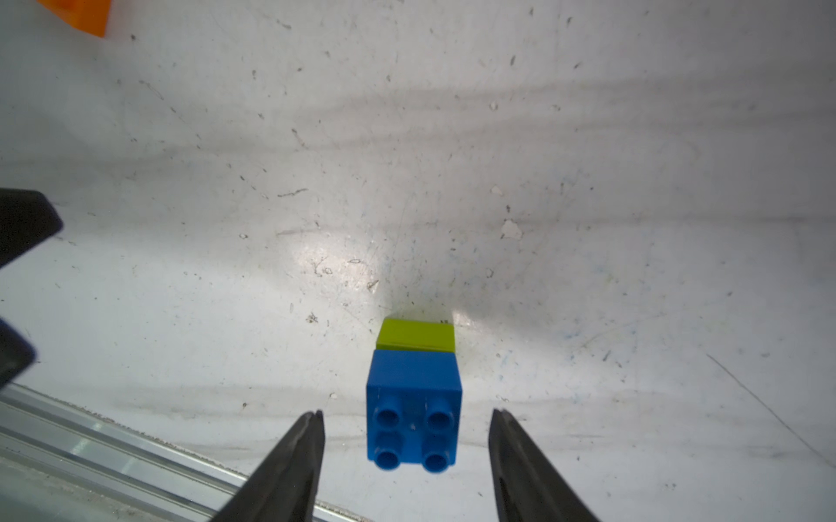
Euclidean distance to the lime green brick at (416, 334) from fingertips (metres) = 0.03
the blue brick at (414, 407) depth estimate (metres) = 0.10
